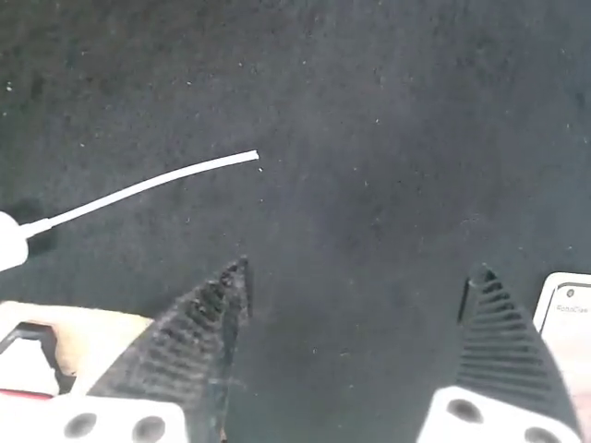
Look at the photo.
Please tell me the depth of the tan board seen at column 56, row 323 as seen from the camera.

19.4 centimeters.

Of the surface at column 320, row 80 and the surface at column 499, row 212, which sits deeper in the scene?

The surface at column 499, row 212.

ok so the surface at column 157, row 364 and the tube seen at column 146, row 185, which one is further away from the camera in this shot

The tube seen at column 146, row 185.

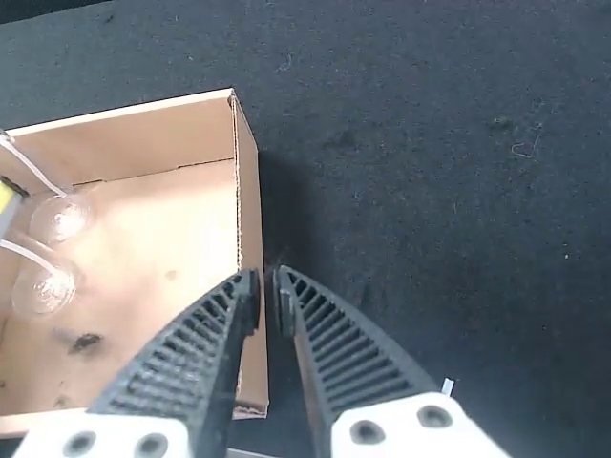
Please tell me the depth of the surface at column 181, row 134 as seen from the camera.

23.6 centimeters.

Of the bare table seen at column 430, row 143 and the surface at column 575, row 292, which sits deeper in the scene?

The bare table seen at column 430, row 143.

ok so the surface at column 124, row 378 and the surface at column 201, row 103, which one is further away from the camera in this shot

The surface at column 201, row 103.

